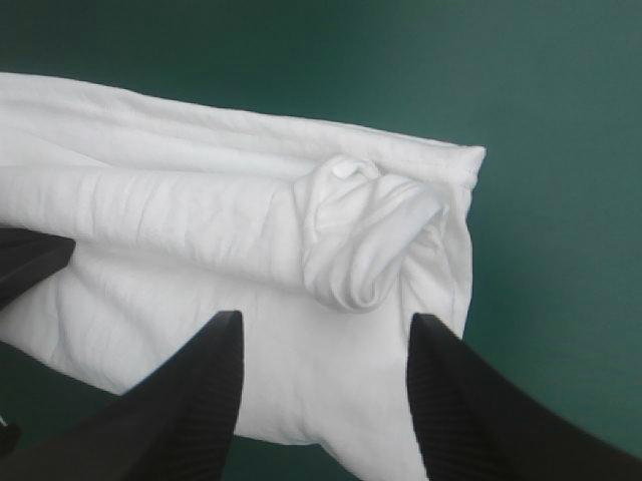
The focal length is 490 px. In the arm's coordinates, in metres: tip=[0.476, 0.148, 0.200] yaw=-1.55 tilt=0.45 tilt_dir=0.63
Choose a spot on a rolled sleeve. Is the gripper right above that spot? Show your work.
Rolled sleeve: at (367, 246)
Going straight down, the gripper lands at: (362, 311)
Error right in the image: about 0.001 m
Error up in the image: about 0.023 m
Image right, in the arm's axes = (cos(yaw), sin(yaw)) = (cos(-1.55), sin(-1.55)) = (0.021, -1.000)
Image up, in the arm's axes = (-sin(yaw), cos(yaw)) = (1.000, 0.021)
Move = error right * image right + error up * image up = 0.001 * (0.021, -1.000) + 0.023 * (1.000, 0.021) = (0.023, -0.001) m
Target = tip + move = (0.476, 0.148) + (0.023, -0.001) = (0.499, 0.147) m
Distance to move = sqrt(0.023^2 + (-0.001)^2) = 0.023 m
Lined up (within 0.02 m)? 0.023 >= 0.02, so no
